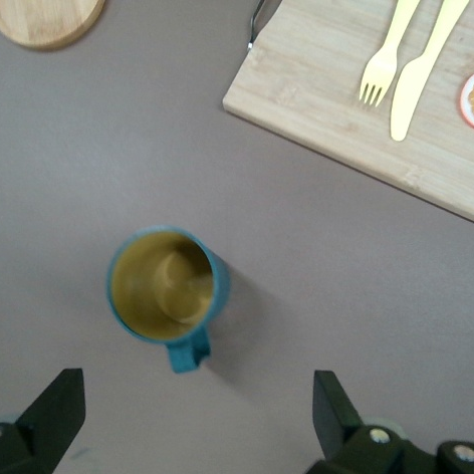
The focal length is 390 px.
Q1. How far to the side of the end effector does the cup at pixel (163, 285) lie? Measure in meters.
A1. Left by 0.047 meters

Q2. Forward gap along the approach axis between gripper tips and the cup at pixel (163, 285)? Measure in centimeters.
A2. 21.0 centimeters

